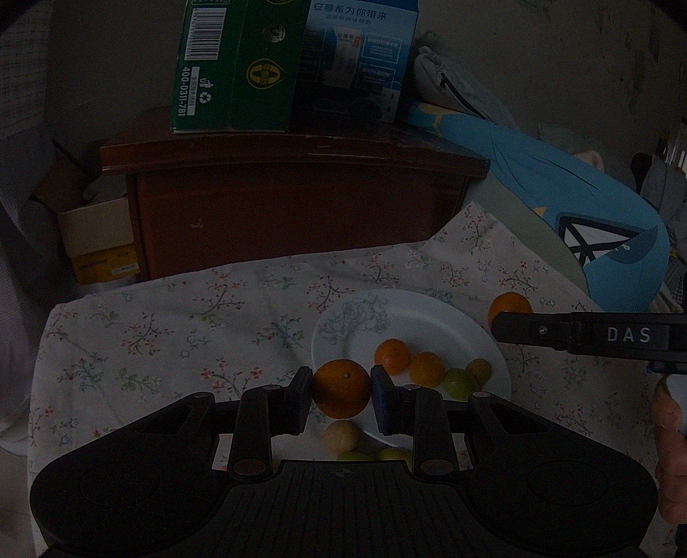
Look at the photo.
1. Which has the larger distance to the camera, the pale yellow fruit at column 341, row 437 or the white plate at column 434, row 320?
The white plate is the farther one.
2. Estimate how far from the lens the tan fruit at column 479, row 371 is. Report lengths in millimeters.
The depth is 282 millimetres.
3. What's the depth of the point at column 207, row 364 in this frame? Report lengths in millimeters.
About 266 millimetres from the camera.
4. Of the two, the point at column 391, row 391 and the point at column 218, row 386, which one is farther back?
The point at column 218, row 386, I'd say.
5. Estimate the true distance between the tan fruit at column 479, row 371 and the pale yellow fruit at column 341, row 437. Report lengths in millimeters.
151 millimetres or so.
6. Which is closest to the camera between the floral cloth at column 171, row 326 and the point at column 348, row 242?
The floral cloth at column 171, row 326 is nearer.
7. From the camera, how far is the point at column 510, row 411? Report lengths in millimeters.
I'd estimate 82 millimetres.
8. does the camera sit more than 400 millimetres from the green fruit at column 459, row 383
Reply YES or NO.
NO
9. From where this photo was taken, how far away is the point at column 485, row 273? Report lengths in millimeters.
It's roughly 442 millimetres from the lens.
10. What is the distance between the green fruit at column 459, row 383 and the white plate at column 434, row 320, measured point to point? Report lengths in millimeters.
Best guess: 108 millimetres.
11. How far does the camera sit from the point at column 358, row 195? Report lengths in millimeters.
Maybe 379 millimetres.
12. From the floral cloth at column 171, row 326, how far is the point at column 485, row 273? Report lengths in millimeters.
About 416 millimetres.
